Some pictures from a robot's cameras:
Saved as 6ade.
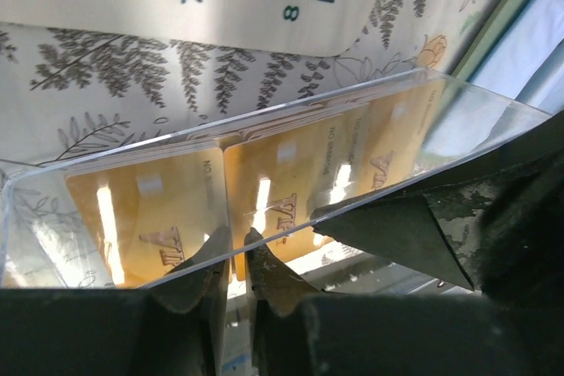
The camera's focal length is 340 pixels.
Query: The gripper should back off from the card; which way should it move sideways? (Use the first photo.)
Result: right
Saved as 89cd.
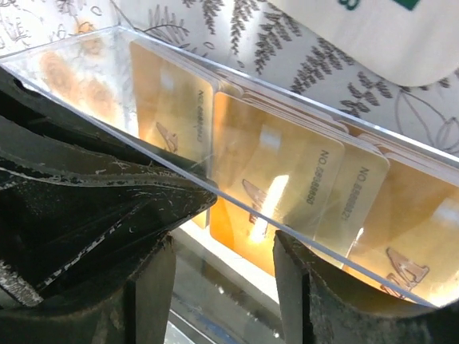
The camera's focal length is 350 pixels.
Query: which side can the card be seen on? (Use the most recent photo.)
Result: right
